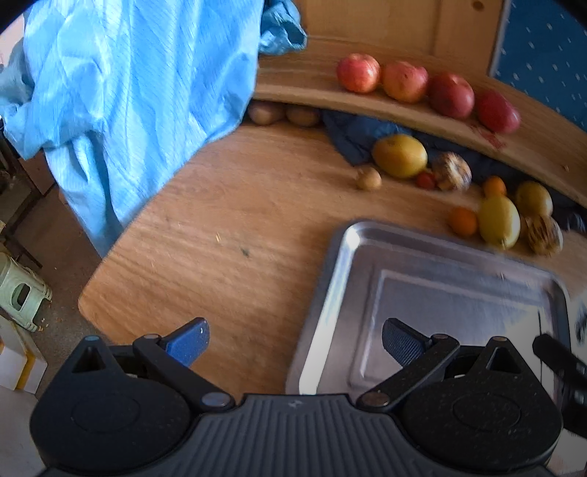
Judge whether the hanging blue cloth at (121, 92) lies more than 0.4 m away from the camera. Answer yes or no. No.
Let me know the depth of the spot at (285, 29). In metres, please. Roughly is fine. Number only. 0.30
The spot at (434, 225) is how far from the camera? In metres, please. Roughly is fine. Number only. 0.28
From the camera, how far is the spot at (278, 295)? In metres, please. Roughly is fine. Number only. 0.24
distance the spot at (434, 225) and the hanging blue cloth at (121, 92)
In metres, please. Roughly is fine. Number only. 0.39
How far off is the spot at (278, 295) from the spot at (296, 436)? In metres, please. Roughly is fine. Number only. 0.19
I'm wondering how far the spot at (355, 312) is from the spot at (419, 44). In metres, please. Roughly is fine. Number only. 0.40
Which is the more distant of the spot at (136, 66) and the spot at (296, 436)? spot at (136, 66)
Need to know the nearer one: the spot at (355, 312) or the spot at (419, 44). spot at (355, 312)
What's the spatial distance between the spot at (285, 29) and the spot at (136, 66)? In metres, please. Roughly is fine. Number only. 0.22
